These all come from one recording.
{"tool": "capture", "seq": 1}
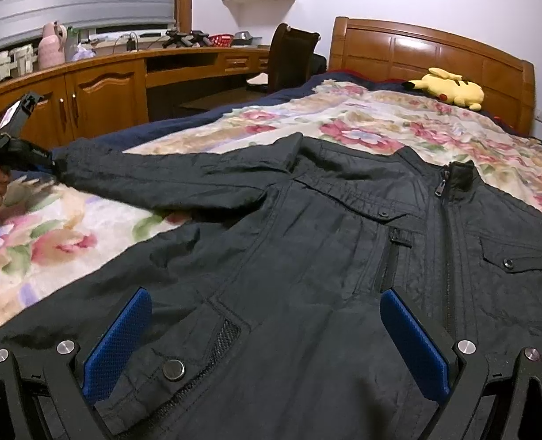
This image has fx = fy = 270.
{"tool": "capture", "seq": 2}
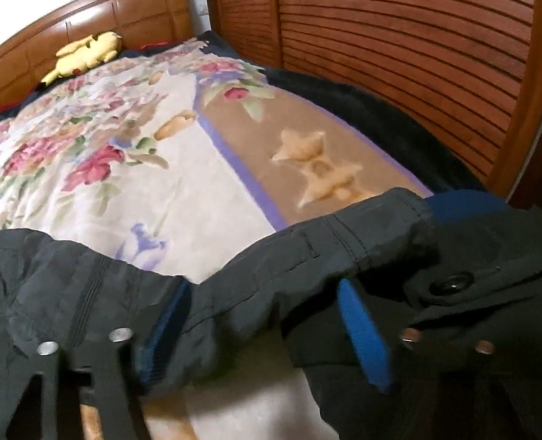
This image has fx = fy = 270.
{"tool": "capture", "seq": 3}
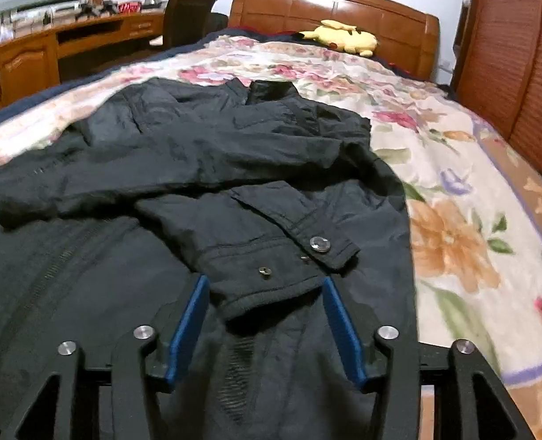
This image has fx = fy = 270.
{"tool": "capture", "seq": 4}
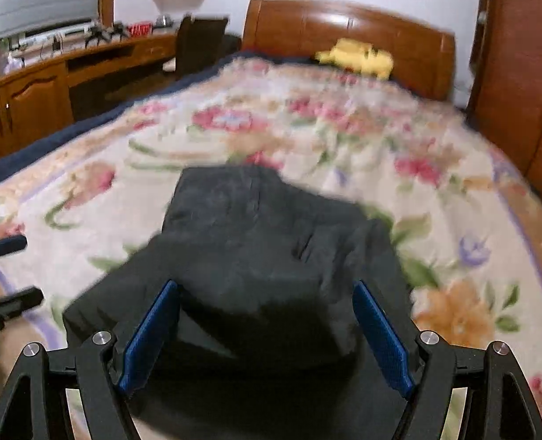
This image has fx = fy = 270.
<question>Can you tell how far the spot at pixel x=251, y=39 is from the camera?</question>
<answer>The depth is 156.4 centimeters.</answer>
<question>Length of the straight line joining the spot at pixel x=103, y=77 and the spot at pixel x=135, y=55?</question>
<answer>Approximately 24.8 centimeters.</answer>
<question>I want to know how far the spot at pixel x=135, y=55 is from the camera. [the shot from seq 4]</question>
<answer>About 127.1 centimeters from the camera.</answer>
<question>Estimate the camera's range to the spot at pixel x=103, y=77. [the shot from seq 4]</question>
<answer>That's 117.7 centimeters.</answer>
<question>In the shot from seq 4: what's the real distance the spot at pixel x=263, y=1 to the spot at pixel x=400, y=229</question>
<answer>~186.7 centimeters</answer>
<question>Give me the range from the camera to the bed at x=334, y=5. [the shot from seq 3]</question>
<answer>132.2 centimeters from the camera.</answer>
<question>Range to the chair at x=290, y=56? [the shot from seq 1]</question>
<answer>116.8 centimeters, roughly.</answer>
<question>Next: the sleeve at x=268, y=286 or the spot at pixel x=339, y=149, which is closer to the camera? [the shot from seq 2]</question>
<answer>It looks like the sleeve at x=268, y=286 is nearer.</answer>
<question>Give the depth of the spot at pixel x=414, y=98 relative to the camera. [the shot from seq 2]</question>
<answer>Roughly 37.9 centimeters.</answer>
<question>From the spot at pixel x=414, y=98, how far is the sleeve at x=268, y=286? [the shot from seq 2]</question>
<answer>Around 41.9 centimeters, point to point.</answer>
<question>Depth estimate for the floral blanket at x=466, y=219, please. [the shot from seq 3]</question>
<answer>Maybe 30.6 centimeters.</answer>
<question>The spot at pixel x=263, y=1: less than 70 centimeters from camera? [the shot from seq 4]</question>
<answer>nope</answer>
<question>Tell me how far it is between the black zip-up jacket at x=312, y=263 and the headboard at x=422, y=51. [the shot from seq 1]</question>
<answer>It's about 170.2 centimeters.</answer>
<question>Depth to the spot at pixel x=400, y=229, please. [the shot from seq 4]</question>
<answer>Looks like 34.9 centimeters.</answer>
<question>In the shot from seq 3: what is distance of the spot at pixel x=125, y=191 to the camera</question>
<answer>It's 19.9 centimeters away.</answer>
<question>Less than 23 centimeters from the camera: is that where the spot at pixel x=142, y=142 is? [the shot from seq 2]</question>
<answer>nope</answer>
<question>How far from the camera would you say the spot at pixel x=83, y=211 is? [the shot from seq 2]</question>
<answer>Somewhere near 32.8 centimeters.</answer>
